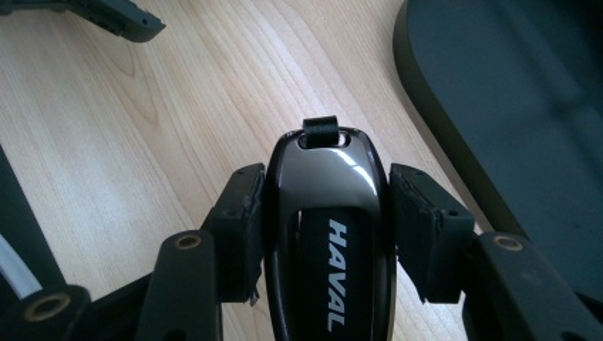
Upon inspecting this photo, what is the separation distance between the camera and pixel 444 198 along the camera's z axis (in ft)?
0.245

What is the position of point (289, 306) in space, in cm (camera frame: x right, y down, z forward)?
(-0.3, 3.7, 8.4)

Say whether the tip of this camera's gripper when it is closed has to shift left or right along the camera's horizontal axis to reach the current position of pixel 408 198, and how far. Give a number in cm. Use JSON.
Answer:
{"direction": "right", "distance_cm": 1.9}

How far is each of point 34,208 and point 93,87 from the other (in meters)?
0.091

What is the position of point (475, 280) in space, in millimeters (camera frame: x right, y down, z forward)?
(37, 23, 64)

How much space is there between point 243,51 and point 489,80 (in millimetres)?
181

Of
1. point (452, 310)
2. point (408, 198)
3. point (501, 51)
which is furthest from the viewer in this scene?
point (501, 51)

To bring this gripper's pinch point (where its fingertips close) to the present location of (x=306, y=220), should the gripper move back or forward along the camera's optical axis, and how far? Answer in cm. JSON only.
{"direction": "back", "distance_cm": 2.9}

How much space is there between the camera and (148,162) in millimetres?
212

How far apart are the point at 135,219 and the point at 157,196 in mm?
21

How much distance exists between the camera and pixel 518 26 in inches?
9.07

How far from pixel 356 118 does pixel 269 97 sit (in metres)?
0.063

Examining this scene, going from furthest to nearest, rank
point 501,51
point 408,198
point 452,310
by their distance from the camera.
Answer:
1. point 501,51
2. point 452,310
3. point 408,198

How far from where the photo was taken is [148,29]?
17.0cm

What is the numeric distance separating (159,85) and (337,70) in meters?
0.128

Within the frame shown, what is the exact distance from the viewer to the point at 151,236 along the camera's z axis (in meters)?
0.207

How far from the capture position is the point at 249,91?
220 mm

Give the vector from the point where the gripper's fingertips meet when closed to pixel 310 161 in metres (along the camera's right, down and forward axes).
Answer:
(-0.006, -0.009, -0.026)

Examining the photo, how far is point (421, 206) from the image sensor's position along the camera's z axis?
0.243 feet

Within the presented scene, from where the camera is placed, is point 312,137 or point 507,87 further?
point 507,87

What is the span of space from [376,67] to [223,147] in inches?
4.86

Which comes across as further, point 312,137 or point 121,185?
point 121,185

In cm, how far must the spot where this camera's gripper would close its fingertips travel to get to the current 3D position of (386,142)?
12.1

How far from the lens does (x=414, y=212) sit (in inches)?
3.02

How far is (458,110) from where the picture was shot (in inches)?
8.73

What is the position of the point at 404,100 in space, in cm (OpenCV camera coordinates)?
(7.5, -5.0, 22.2)

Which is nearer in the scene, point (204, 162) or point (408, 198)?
point (408, 198)
